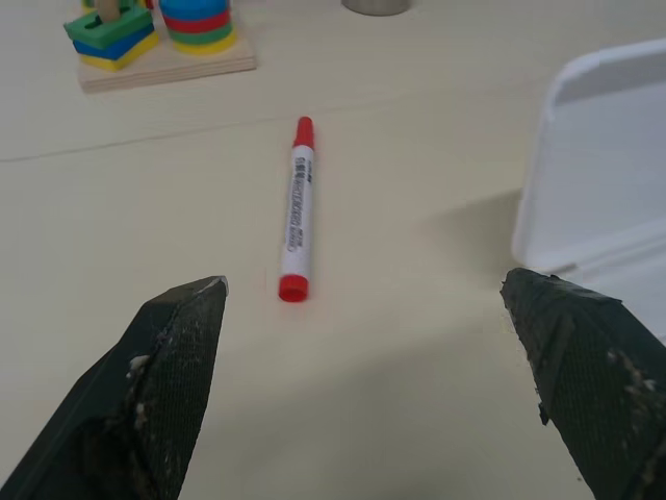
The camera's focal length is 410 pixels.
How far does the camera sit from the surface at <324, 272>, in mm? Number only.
214
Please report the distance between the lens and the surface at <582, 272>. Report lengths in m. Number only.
0.186
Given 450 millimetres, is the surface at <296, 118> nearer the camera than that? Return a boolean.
True
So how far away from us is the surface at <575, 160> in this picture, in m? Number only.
0.150
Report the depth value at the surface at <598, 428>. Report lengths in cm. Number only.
6.8
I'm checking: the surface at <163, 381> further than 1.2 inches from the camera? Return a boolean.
True
